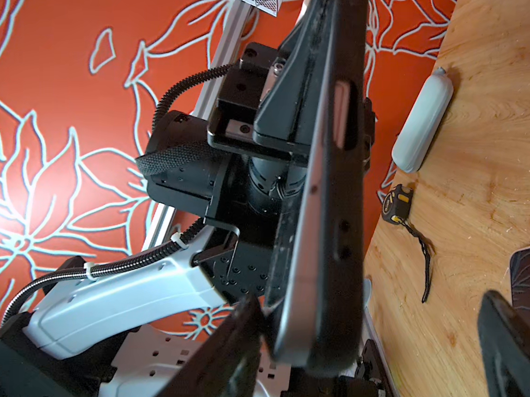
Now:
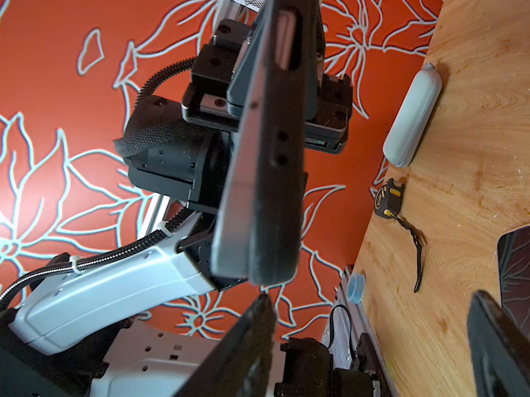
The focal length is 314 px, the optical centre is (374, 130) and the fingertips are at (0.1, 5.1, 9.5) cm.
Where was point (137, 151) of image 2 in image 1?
[159, 170]
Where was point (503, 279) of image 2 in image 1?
[515, 298]
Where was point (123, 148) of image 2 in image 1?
[145, 167]
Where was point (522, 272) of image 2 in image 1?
out of view
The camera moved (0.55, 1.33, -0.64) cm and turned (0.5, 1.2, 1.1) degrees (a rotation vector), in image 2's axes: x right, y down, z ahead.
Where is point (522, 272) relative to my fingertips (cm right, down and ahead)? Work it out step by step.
Match in image 1: out of view, so can't triangulate
Estimated depth: about 28.5 cm
Right of the camera: about 13.5 cm
Down from the camera: about 12.0 cm
Offset = (right, down, depth) - fingertips = (13.5, 12.0, 28.5) - (0.1, 5.1, 9.5) = (13.4, 6.9, 19.0) cm
Would closing now pinch that exact spot? no
